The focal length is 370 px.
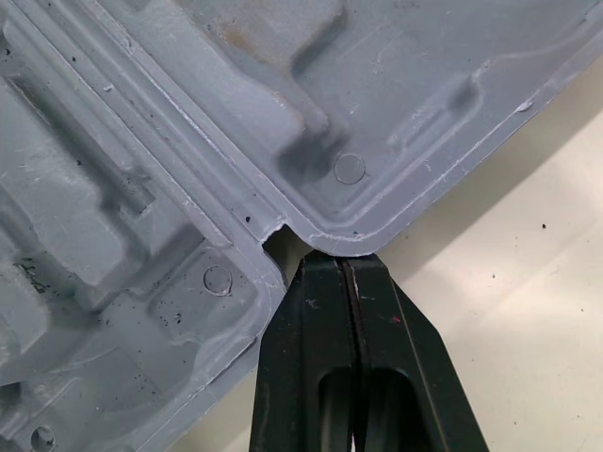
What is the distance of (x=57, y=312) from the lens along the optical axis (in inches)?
3.89

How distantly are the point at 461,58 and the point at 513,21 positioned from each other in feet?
0.048

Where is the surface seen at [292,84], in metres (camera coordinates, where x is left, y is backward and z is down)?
(0.004, -0.098, -0.038)

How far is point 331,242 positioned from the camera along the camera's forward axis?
8.3 centimetres

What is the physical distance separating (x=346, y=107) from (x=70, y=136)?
7.7 cm

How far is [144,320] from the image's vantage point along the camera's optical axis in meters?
0.104

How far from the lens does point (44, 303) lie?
0.097m

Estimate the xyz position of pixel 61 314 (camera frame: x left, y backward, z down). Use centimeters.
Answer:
(6.7, -10.0, 2.4)

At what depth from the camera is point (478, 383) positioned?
0.098 m

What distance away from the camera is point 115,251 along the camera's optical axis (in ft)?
0.317

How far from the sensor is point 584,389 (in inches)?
3.74

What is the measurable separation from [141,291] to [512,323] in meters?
0.102

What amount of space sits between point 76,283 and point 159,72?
2.51 inches

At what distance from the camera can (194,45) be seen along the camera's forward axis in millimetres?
91

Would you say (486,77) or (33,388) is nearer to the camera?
(486,77)

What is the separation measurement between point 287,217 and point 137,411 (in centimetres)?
6.9

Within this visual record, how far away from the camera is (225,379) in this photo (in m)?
0.085

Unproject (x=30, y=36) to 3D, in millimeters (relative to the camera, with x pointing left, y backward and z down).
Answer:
(73, -95, -50)

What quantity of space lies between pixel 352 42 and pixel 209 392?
97mm
